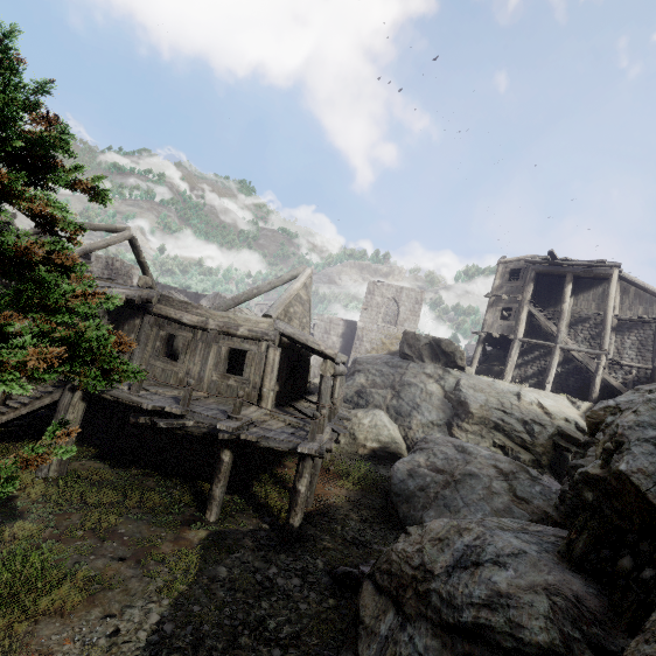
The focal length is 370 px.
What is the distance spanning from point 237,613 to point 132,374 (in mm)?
5539

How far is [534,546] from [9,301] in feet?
22.0

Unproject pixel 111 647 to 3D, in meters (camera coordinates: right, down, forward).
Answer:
(-3.27, 4.84, 5.72)

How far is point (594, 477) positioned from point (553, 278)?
24940 mm

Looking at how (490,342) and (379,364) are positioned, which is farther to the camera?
(490,342)

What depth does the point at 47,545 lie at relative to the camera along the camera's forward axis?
7641 mm

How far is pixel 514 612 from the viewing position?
12.9 feet

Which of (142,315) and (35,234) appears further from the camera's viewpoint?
(35,234)

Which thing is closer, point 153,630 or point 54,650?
point 54,650

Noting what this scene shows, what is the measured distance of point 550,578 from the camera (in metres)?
4.31

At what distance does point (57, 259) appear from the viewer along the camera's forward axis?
4.21 meters

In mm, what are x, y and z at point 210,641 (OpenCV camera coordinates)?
(-1916, 5136, 6163)

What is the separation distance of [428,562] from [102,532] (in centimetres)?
721

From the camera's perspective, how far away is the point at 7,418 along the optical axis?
10918 millimetres

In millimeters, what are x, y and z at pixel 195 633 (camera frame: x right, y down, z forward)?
(-2200, 5085, 6269)

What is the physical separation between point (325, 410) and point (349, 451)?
916cm

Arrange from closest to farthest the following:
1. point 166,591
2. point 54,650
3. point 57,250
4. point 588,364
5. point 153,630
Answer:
point 57,250 < point 54,650 < point 153,630 < point 166,591 < point 588,364

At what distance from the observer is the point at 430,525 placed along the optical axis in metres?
5.85

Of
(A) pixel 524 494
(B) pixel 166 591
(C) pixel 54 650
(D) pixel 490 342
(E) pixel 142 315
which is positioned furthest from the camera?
(D) pixel 490 342

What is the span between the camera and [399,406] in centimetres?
2174

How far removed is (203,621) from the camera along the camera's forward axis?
642 centimetres

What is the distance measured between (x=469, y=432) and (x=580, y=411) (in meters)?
6.72

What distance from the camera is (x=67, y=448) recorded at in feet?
13.6
